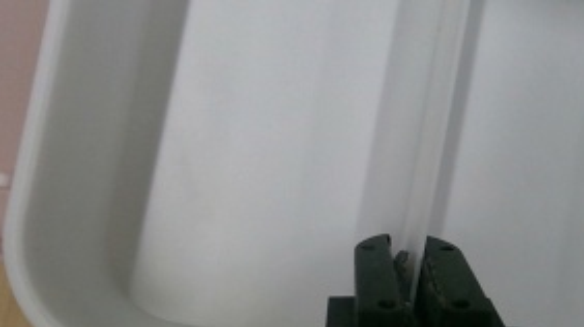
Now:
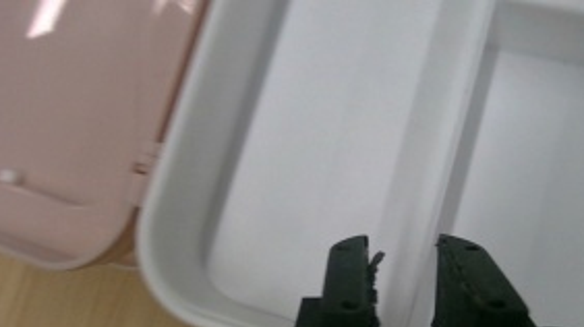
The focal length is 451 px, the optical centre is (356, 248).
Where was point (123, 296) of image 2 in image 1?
hidden
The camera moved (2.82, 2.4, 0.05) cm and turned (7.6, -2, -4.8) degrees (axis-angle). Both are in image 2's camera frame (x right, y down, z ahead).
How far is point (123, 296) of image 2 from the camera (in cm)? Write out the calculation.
Match in image 1: hidden, so can't triangulate
Depth ≈ 26.3 cm
